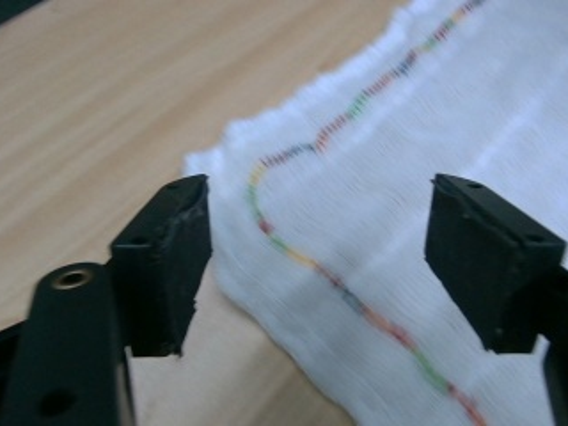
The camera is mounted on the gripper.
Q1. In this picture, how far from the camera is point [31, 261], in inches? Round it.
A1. 6

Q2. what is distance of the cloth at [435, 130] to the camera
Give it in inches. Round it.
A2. 7

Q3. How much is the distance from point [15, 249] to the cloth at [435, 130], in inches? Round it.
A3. 8

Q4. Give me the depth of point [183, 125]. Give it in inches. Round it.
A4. 7

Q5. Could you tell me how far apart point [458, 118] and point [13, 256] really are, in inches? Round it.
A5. 8

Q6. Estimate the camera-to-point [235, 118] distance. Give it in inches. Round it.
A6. 7

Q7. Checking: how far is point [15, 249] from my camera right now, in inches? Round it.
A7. 6

